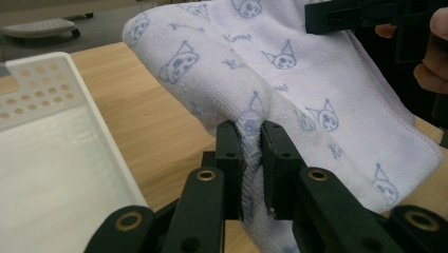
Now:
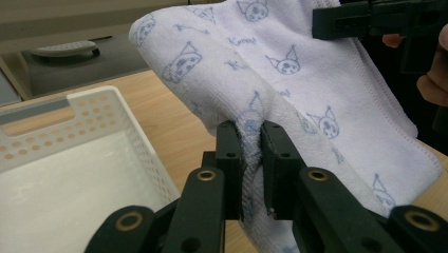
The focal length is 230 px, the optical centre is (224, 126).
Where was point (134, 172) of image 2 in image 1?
[93, 150]
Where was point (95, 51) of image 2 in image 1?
[75, 31]
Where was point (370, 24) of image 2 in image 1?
moved
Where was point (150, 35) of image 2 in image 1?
moved
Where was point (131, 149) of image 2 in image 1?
[91, 125]
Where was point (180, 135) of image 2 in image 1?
[148, 110]
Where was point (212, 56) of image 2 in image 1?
moved
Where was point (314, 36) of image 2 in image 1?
moved
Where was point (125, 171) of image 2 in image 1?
[82, 149]
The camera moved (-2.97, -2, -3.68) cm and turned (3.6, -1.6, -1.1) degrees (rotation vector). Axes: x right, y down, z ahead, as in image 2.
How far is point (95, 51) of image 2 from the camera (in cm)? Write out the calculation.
Match in image 1: (75, 31)
Lens distortion: small
Without the rotation = (75, 31) rotated by (-3.6, 1.6, 1.1) degrees = (89, 46)
Parallax in x = 89 − 95 = -6 px, too small to triangulate
Estimated depth ≈ 168.4 cm
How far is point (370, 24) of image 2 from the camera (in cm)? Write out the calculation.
Match in image 1: it moved, so can't triangulate
Estimated depth ≈ 16.6 cm
